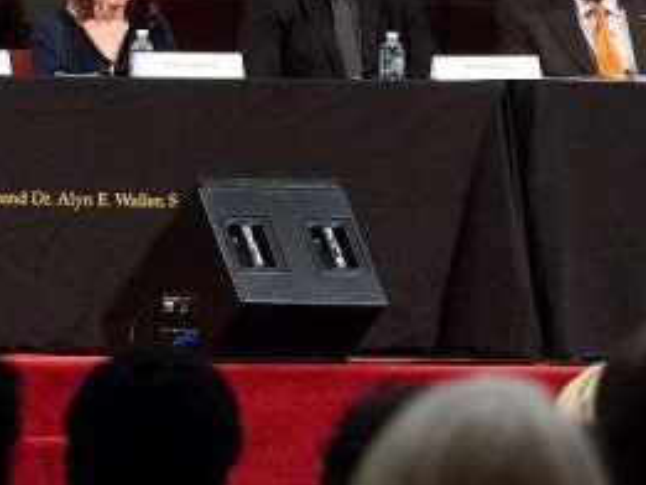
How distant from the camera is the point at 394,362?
1246 centimetres

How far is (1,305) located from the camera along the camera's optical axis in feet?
41.3

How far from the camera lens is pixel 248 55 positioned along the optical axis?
1461cm

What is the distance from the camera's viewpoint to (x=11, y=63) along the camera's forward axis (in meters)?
14.0

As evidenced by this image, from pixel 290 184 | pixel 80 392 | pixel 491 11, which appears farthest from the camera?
pixel 491 11

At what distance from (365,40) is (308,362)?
3.19 metres

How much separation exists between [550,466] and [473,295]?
9.66 m

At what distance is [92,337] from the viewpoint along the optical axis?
12699 mm

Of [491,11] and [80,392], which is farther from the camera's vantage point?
[491,11]

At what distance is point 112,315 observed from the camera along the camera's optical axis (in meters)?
12.5

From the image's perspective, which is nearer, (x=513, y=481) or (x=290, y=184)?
(x=513, y=481)

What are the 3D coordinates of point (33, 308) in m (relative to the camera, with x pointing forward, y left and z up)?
(12.60, 0.67, -0.15)

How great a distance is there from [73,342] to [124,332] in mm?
298

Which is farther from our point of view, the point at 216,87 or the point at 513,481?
the point at 216,87

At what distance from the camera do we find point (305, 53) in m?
14.7

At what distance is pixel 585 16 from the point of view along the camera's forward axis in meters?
15.3

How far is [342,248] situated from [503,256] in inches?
31.7

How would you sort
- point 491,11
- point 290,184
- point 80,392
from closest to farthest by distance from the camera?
point 80,392, point 290,184, point 491,11

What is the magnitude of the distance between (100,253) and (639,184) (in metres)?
1.30

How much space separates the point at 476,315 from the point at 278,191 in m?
0.93

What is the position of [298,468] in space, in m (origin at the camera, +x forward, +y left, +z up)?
(11.64, 0.05, -0.48)

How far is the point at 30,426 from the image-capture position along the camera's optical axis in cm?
1183

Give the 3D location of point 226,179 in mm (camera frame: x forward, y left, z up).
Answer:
(12359, 218, 143)
